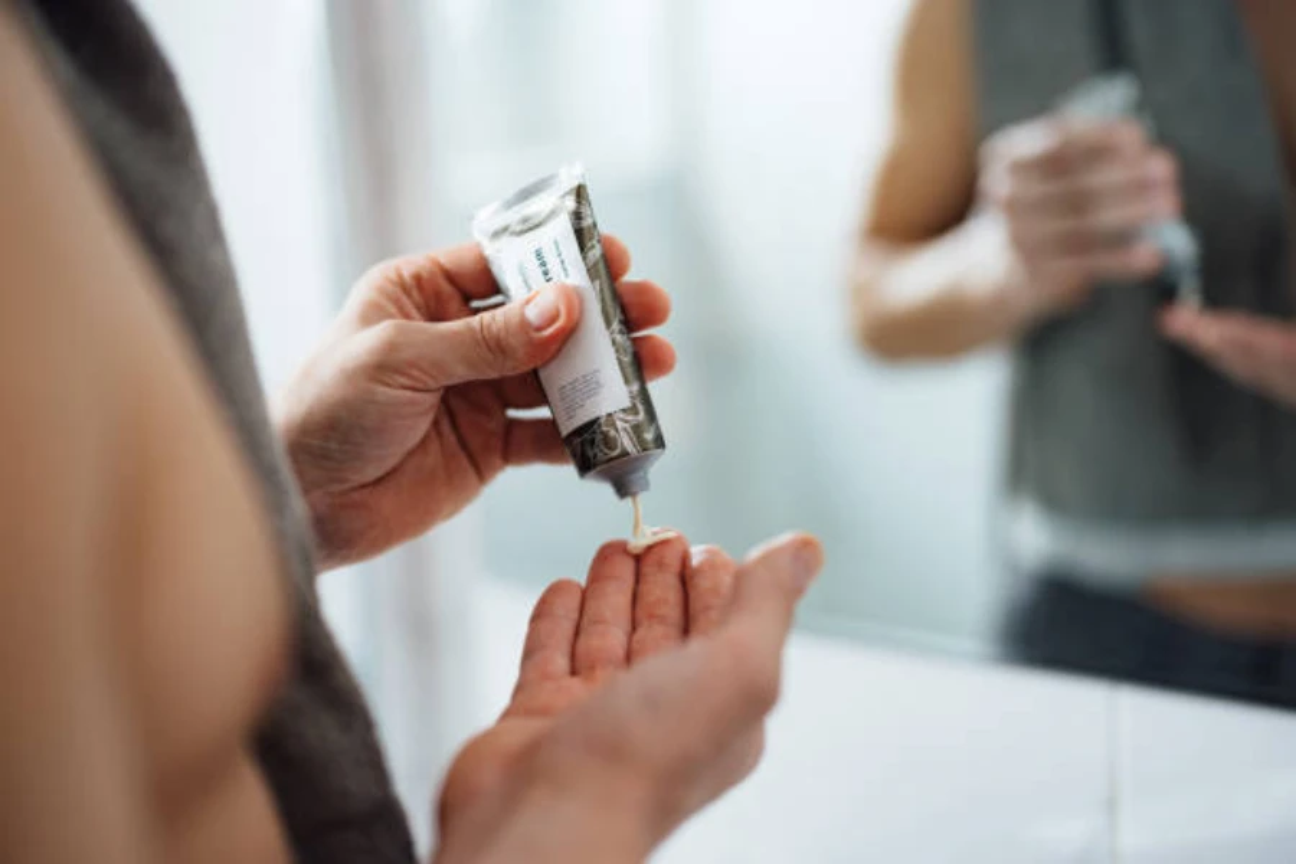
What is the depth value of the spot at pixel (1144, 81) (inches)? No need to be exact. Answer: 29 in
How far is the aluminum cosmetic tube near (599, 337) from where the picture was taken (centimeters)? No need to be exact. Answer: 57 cm
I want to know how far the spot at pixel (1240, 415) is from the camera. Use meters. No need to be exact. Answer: 0.75 m
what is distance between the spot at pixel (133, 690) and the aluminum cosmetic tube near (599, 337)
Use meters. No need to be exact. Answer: 0.23 m
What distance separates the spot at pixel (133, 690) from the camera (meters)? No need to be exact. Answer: 0.40 m
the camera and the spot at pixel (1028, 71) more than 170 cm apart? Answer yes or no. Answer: no
